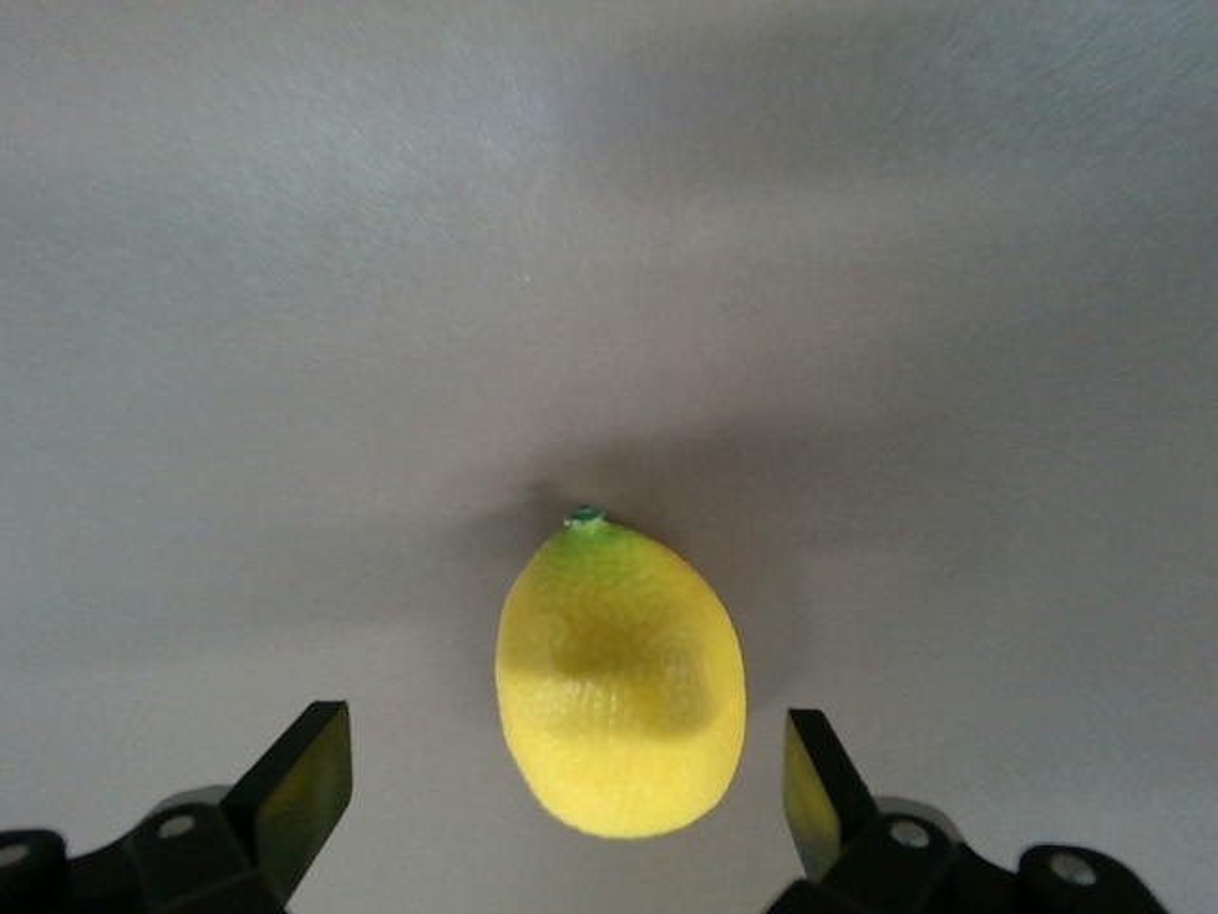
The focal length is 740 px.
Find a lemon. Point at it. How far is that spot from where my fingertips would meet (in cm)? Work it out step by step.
Where the fingertips would meet: pixel (568, 744), depth ~ 16.4 cm
Lemon: pixel (619, 667), depth ~ 17.0 cm
Ahead = object depth - fingertip depth = 17.0 - 16.4 = 0.6 cm
Right of the fingertips ~ 1.1 cm
Down from the fingertips ~ -1.6 cm
Total distance = sqrt(ahead**2 + right**2 + down**2) = sqrt(0.6**2 + 1.1**2 + (-1.6)**2) = 2.0 cm
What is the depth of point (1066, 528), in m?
0.205
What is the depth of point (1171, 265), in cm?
17.8
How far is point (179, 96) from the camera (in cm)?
17.6
